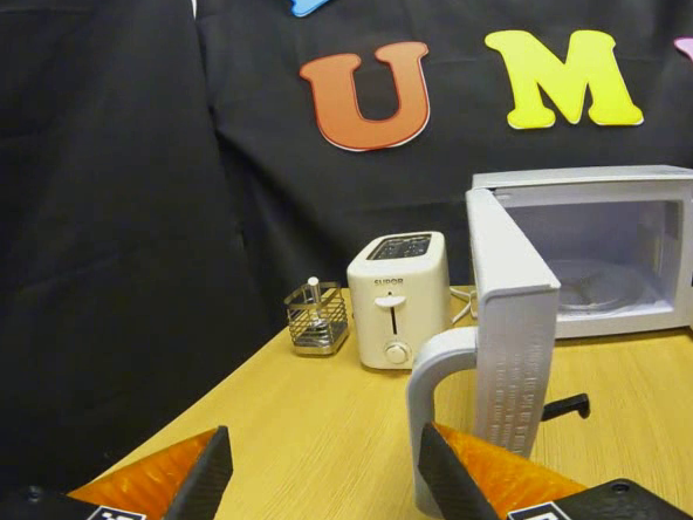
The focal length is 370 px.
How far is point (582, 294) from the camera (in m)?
0.45
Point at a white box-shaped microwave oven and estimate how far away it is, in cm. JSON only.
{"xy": [636, 228], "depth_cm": 43.2}
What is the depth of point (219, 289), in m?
0.83
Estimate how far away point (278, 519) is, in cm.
25.0
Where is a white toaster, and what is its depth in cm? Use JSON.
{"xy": [397, 269], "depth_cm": 41.8}
